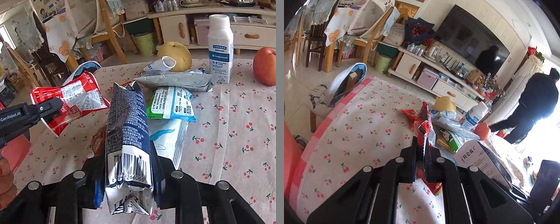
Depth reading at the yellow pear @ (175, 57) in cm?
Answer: 30.4
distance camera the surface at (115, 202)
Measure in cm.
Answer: 7.9
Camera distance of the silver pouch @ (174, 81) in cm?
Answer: 24.4
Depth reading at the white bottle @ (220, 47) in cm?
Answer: 23.3
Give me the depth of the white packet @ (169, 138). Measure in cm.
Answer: 20.8
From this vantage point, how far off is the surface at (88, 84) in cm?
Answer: 23.8
